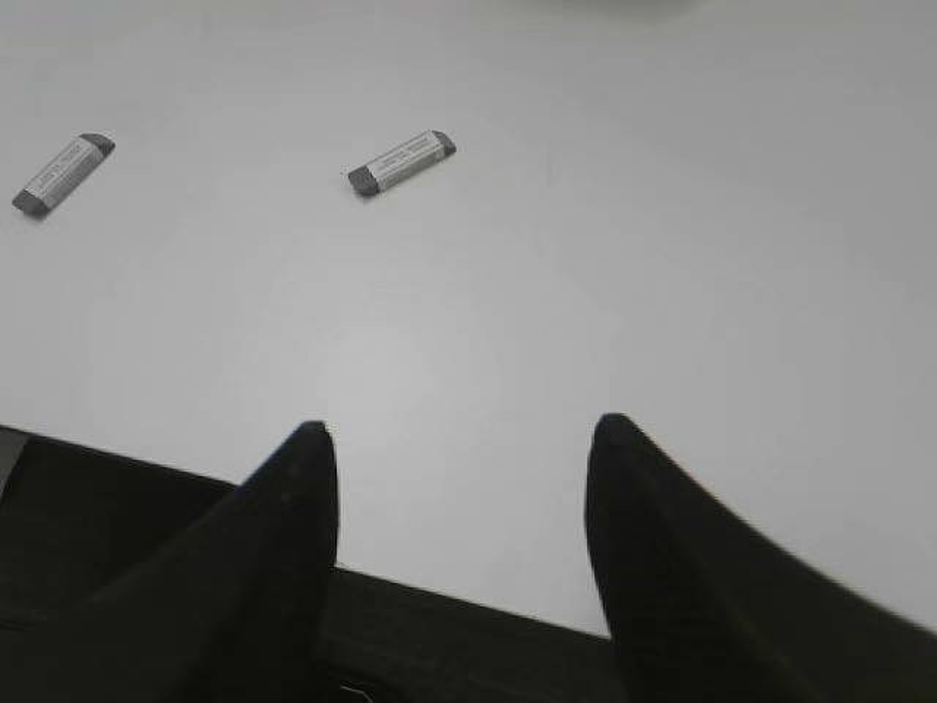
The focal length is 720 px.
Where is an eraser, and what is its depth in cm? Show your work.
Position in the image: (431, 147)
Opposite edges: (355, 188), (446, 138)
Apparent size = √((446 - 355)² + (188 - 138)²) = 104 px
True size ≈ 5.9 cm
Depth = focal length · true size / apparent size = 720 · 5.9 / 104 = 40.8 cm
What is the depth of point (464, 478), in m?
0.332
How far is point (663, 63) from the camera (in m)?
0.437
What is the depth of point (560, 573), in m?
0.312
